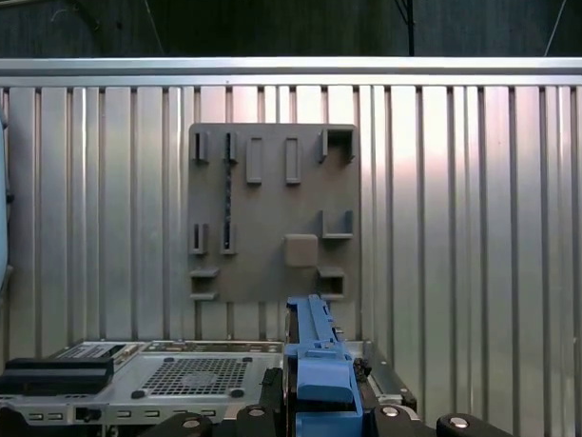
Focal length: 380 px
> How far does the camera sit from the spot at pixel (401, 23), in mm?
1313
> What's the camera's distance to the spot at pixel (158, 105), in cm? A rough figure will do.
47
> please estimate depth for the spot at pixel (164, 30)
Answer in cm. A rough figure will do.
131
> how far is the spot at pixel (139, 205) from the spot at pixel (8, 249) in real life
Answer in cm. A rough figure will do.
17
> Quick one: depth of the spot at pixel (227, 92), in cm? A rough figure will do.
48
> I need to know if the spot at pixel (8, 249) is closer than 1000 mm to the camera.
yes
